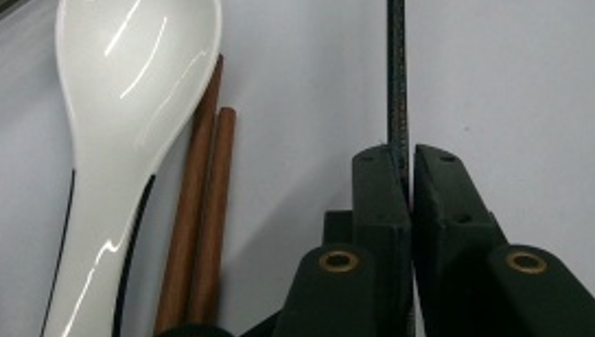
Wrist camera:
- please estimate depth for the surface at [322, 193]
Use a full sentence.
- Seen from the camera, the surface at [322, 193] lies at a depth of 13.1cm.
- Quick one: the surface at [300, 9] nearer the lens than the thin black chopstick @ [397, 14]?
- No.
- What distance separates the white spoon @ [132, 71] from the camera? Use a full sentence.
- The camera's distance to the white spoon @ [132, 71] comes out to 12.8cm.
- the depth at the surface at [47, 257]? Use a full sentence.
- The camera's distance to the surface at [47, 257] comes out to 12.3cm.
